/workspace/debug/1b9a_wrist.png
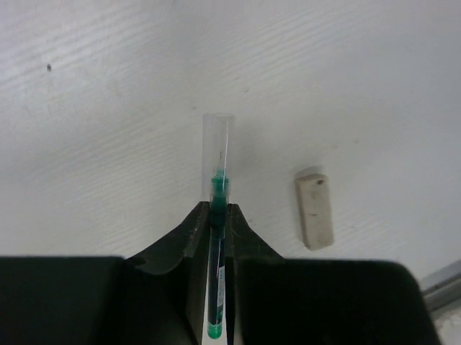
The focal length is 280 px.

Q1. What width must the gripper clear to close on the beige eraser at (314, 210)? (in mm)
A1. 21 millimeters

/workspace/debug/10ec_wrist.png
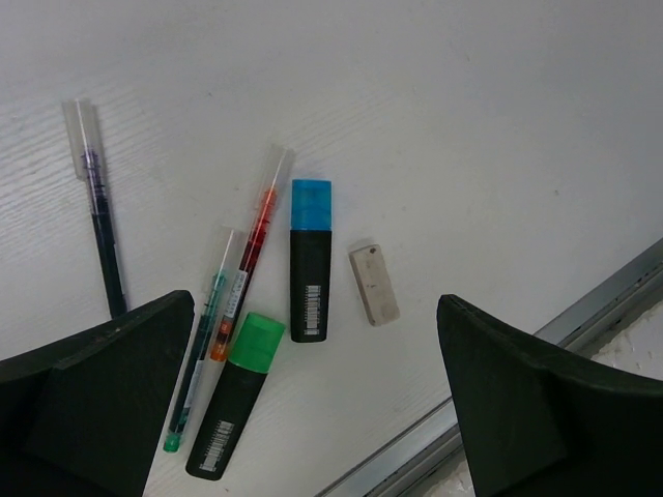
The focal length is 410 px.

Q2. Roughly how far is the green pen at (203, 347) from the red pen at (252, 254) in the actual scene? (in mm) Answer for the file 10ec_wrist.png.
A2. 64 millimeters

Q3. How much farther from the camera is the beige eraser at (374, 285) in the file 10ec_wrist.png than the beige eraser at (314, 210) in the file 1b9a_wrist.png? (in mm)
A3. 80 millimeters

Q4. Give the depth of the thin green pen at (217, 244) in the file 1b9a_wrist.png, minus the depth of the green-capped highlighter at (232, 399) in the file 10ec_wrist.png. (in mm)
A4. -98 millimeters

